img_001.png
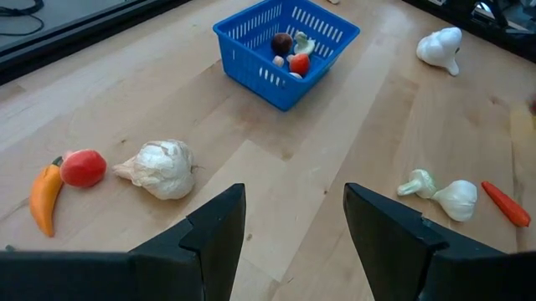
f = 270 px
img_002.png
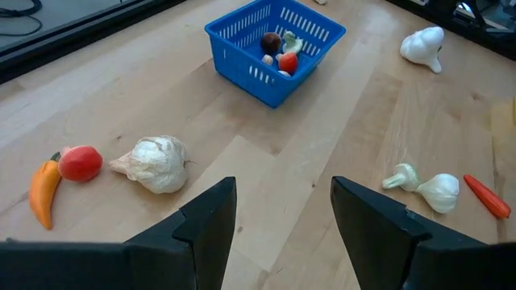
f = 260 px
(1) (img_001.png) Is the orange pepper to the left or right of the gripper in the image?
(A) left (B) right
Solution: A
